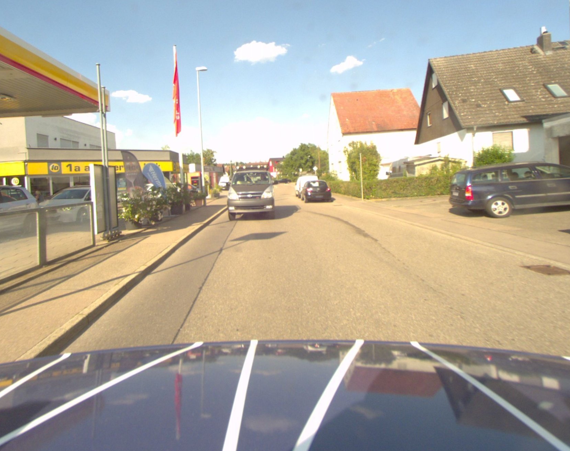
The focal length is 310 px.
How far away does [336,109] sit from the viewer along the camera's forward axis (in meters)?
41.0

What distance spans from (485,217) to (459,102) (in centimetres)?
1394

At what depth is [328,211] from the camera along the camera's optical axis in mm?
15238

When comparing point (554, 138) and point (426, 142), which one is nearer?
point (554, 138)

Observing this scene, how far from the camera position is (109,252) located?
271 inches

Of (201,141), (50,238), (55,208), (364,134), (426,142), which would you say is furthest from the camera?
(364,134)

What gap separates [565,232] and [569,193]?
1847mm

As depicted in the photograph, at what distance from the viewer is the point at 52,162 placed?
18242 millimetres

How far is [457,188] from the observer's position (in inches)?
406

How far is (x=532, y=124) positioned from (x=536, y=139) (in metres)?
0.93

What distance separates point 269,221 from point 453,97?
56.9 ft

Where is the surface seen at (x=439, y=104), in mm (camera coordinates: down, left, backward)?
(-9381, -11762, -24361)

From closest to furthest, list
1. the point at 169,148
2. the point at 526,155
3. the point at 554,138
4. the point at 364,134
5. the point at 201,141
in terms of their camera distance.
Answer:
the point at 554,138 → the point at 201,141 → the point at 526,155 → the point at 169,148 → the point at 364,134

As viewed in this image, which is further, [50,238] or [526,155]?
[526,155]

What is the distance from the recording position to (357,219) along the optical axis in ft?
40.3

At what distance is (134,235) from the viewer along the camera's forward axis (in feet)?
29.0

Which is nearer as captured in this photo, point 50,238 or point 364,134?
point 50,238

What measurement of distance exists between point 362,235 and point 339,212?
20.3ft

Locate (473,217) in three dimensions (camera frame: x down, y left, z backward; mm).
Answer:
(-342, -5979, -10778)

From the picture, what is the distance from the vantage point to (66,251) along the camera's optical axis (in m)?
7.15

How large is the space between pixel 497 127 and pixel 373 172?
762 cm

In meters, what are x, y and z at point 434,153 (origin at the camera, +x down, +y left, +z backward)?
(-6.10, -12.15, -26.54)

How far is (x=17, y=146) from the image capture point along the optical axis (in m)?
17.3
